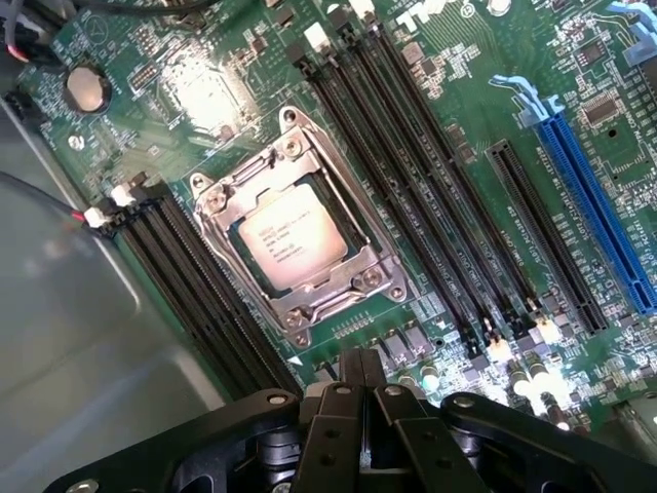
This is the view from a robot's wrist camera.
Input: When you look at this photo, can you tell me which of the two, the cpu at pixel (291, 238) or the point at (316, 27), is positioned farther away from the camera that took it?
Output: The cpu at pixel (291, 238)
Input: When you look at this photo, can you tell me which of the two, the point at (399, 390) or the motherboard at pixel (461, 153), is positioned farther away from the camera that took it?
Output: The motherboard at pixel (461, 153)
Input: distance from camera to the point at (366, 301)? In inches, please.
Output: 7.8in
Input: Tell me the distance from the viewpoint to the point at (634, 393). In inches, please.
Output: 7.2in
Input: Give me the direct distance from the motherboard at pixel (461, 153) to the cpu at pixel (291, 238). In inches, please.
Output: 3.3in
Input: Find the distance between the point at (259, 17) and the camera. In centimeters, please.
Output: 17.5cm
